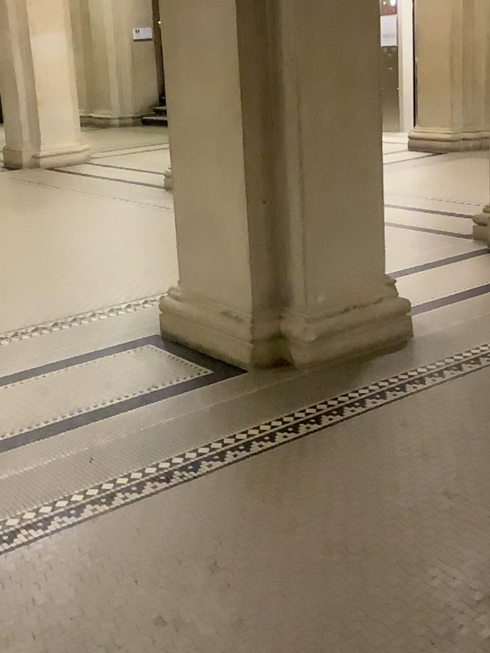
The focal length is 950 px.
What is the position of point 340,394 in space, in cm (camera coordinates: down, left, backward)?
(29, -41, -421)

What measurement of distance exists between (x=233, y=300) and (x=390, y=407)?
38.8 inches

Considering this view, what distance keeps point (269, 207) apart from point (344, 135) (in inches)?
19.3

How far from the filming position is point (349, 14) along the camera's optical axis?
4323mm

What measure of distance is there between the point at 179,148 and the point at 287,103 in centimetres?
64

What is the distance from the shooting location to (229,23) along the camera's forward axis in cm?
432

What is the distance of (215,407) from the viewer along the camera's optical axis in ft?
13.6

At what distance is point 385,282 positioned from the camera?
16.1 feet

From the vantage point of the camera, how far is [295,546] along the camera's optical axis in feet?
10.0

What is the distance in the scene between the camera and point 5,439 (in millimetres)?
3926

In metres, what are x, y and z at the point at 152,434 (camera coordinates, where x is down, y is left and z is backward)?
(0.44, 0.37, -3.91)

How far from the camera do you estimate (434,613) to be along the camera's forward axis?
268 cm

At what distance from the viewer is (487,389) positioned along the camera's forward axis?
4.14m

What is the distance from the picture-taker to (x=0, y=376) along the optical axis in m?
4.66

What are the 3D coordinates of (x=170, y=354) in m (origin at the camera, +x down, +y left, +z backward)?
(0.14, 0.38, -4.90)
